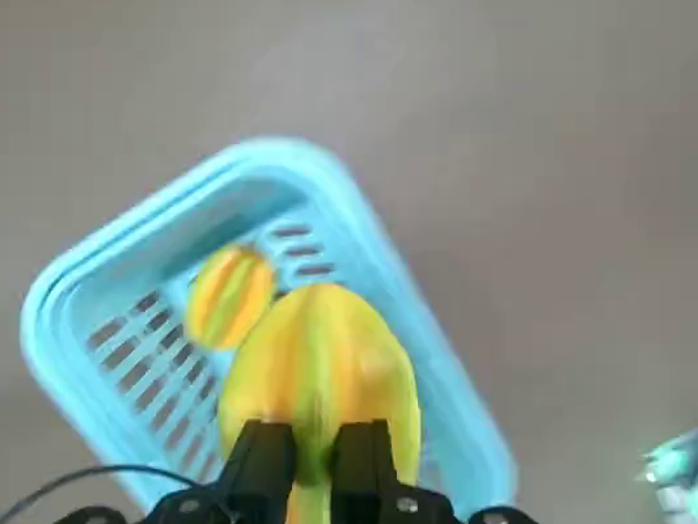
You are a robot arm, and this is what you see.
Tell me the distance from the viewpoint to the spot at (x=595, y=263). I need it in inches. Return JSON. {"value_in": 20.0}
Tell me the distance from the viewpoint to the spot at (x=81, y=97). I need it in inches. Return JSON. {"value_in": 18.2}
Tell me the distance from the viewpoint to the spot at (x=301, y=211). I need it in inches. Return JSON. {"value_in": 19.0}
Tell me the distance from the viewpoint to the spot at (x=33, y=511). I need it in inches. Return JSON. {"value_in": 21.3}
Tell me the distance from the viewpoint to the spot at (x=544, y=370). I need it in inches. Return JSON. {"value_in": 20.8}
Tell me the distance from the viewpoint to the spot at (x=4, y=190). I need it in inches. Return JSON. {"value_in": 18.7}
